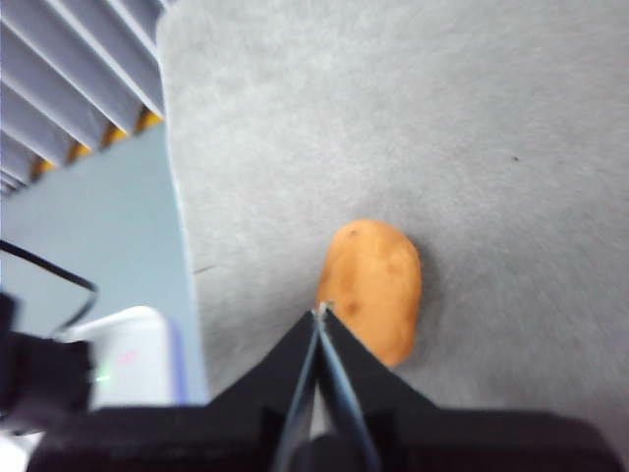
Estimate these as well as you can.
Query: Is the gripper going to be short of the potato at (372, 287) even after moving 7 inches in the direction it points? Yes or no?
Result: no
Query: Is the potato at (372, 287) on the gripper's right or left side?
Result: Right!
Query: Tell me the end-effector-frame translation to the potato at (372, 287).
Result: Right by 1.1 inches, down by 1.6 inches, forward by 3.7 inches
